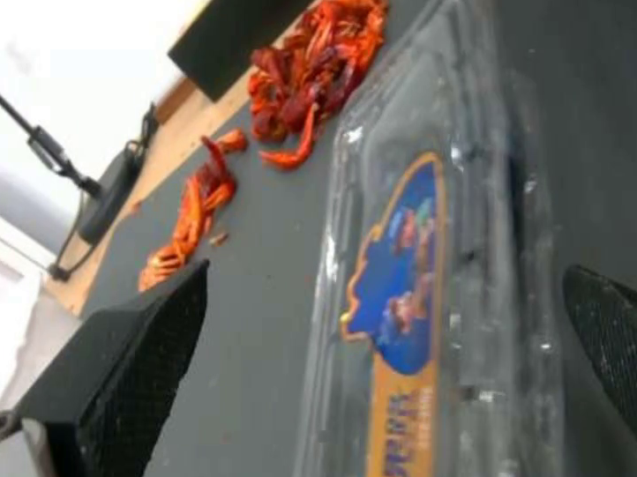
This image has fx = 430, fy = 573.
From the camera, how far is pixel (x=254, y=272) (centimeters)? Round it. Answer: 34 cm
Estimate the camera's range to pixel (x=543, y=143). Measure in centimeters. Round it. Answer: 20 cm
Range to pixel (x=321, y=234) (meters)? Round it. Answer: 0.30 m
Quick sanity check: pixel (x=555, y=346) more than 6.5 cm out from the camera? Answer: yes
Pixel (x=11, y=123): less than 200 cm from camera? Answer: yes
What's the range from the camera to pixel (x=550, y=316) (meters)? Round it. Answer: 0.16 m
